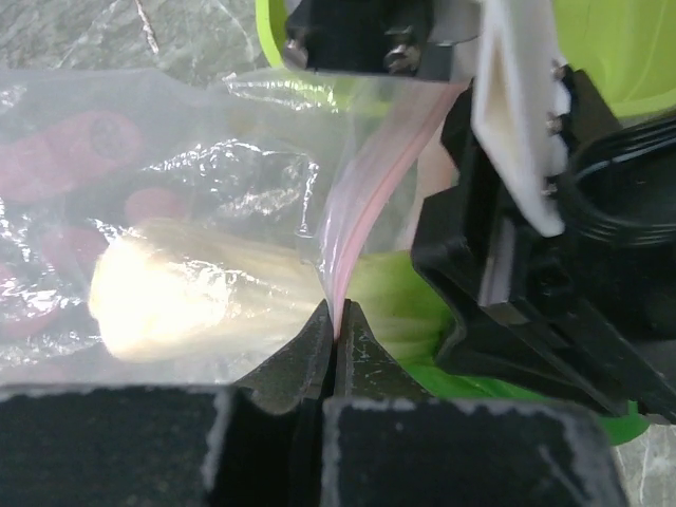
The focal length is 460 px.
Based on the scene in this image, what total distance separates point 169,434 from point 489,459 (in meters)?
0.023

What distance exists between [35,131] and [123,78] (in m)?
0.083

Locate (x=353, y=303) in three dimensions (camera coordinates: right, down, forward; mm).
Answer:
(5, 15, 135)

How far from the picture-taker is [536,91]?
0.339ft

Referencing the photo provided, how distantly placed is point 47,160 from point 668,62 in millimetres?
450

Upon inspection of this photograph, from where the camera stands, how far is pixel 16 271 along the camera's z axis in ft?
1.194

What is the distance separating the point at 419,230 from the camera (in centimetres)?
11.2

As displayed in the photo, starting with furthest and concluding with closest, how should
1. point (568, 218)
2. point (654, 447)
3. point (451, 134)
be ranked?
point (654, 447)
point (451, 134)
point (568, 218)

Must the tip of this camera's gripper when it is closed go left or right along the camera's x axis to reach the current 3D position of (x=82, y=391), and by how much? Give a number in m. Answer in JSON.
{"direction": "left", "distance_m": 0.021}

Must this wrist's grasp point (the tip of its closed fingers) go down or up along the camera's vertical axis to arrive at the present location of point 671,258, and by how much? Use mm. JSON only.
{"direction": "up", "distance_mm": 17}

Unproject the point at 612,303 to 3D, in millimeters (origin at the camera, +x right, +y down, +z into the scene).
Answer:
(63, 12, 101)

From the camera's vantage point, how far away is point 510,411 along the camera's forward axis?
0.033 m

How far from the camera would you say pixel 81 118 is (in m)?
0.370

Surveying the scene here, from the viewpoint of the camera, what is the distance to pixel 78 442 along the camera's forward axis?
1.29 inches

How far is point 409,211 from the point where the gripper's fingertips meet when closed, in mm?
195

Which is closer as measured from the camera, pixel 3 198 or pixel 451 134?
pixel 451 134

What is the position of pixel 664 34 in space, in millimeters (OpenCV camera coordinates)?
(214, -144, 285)

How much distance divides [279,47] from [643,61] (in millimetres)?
247

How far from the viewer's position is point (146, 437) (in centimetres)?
3.3

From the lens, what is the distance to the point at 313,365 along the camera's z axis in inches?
3.56

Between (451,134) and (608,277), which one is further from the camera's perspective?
(451,134)

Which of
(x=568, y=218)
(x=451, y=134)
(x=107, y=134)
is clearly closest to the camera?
(x=568, y=218)

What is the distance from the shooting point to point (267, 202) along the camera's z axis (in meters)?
0.314

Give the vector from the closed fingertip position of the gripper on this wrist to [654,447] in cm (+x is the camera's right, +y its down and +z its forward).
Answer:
(21.5, 11.5, 14.9)

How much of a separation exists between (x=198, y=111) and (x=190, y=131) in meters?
0.017

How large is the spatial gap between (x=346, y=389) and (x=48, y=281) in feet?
1.180

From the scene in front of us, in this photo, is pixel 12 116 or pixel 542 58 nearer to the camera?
pixel 542 58
